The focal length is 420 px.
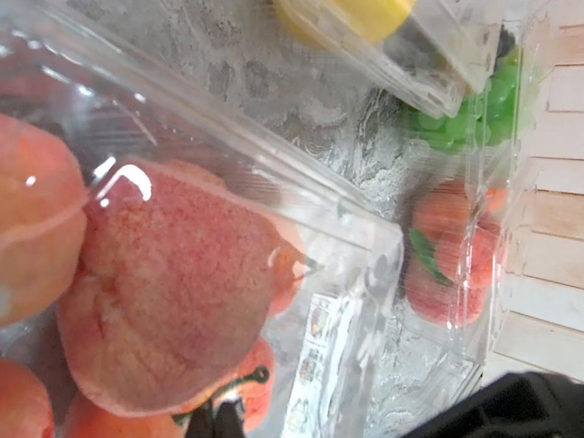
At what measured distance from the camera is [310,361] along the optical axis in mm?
283

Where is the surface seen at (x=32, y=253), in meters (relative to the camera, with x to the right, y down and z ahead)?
(-0.056, 0.007, 0.082)

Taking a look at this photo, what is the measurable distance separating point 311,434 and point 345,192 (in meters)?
0.16

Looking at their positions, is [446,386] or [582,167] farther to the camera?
[582,167]

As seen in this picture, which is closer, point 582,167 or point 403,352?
point 403,352

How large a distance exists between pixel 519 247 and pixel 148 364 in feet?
2.58

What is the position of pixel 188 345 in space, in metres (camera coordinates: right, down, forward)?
(-0.027, 0.031, 0.108)

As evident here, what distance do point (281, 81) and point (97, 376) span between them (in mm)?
152

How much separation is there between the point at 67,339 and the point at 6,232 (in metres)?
0.04

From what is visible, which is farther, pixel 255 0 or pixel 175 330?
pixel 255 0

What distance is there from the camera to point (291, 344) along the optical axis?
259mm

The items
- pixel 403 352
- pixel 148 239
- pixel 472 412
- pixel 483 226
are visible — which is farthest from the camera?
pixel 403 352

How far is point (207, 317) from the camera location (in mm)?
110

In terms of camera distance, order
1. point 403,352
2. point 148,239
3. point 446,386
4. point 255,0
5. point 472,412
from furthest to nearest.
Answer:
1. point 446,386
2. point 403,352
3. point 255,0
4. point 472,412
5. point 148,239

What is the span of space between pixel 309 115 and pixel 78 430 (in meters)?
0.17

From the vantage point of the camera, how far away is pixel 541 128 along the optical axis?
739 millimetres

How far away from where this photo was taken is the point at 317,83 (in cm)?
23.3

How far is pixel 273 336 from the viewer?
24.1 cm

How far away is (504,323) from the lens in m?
0.81

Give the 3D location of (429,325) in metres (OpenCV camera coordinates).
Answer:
(0.140, 0.105, 0.493)

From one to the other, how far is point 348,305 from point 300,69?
0.17 m

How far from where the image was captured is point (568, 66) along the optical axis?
0.71 m

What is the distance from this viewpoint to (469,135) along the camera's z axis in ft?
1.01
